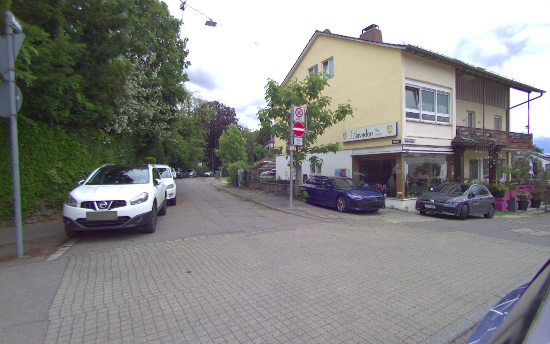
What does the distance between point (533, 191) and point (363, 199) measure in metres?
13.7

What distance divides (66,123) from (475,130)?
62.9 feet

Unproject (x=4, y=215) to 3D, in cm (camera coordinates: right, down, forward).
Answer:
(-651, 110, 693)

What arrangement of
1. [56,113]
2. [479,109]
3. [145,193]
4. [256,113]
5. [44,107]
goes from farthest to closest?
1. [479,109]
2. [256,113]
3. [56,113]
4. [44,107]
5. [145,193]

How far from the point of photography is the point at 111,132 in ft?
36.3

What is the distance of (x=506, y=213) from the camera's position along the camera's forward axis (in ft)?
47.8

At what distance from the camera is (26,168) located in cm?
729

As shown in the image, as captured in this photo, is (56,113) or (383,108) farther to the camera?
(383,108)

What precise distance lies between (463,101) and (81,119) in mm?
20492

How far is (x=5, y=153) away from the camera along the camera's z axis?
22.3 feet

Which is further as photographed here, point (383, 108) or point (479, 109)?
point (479, 109)

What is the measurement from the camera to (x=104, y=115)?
9.85 meters

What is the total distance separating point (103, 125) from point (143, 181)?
149 inches

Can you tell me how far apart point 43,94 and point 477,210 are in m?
14.9

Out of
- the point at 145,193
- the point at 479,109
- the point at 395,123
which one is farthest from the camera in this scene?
the point at 479,109

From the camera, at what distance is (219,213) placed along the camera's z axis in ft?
32.0

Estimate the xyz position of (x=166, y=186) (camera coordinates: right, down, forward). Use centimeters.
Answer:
(-346, 55, 935)

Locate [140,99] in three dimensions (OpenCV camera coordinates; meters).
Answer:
(-5.88, -2.96, 12.76)

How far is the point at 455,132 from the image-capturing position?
14.9 metres

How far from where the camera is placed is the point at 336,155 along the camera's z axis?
54.7 feet

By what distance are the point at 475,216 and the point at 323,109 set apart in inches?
321

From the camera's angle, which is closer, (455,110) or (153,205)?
(153,205)

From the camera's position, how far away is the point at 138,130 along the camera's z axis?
12.3 metres
